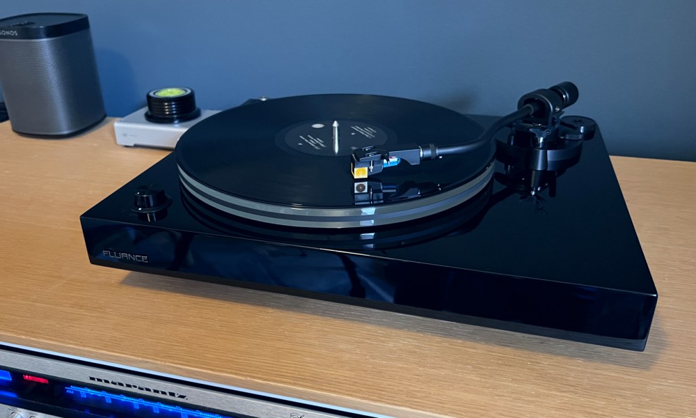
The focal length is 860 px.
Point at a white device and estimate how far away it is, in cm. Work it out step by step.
Location: (152, 129)
Edges: (116, 134), (219, 111)
Apparent size = √((219 − 116)² + (134 − 111)²) = 106 px
Physical size ≈ 12.3 cm
Distance = focal length × physical size ÷ apparent size = 860 × 12.3 ÷ 106 = 99.8 cm
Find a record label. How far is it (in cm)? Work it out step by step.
Location: (333, 137)
Edges: (276, 138), (394, 134)
Apparent size = √((394 − 276)² + (138 − 134)²) = 118 px
Physical size ≈ 10.7 cm
Distance = focal length × physical size ÷ apparent size = 860 × 10.7 ÷ 118 = 78.0 cm
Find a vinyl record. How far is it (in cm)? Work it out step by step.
Location: (317, 170)
Edges: (177, 161), (492, 156)
Apparent size = √((492 − 177)² + (161 − 156)²) = 315 px
Physical size ≈ 26.7 cm
Distance = focal length × physical size ÷ apparent size = 860 × 26.7 ÷ 315 = 72.9 cm
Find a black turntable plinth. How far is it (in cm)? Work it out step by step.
Location: (394, 217)
Edges: (85, 213), (636, 242)
Apparent size = √((636 − 85)² + (242 − 213)²) = 552 px
Physical size ≈ 43.9 cm
Distance = focal length × physical size ÷ apparent size = 860 × 43.9 ÷ 552 = 68.4 cm
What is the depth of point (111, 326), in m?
0.683
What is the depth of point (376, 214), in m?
0.667
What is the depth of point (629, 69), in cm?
96.4
